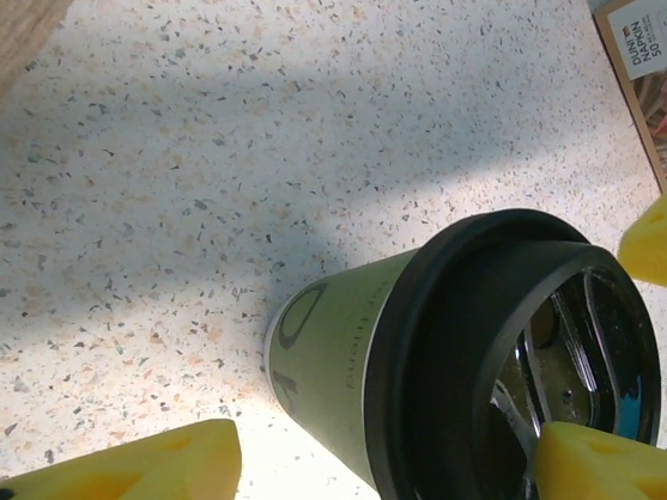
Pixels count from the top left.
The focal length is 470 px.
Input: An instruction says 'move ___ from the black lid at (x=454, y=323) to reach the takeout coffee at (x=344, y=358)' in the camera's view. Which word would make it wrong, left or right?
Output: Right
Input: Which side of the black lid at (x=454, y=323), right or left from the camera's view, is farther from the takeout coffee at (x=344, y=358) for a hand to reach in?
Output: Right
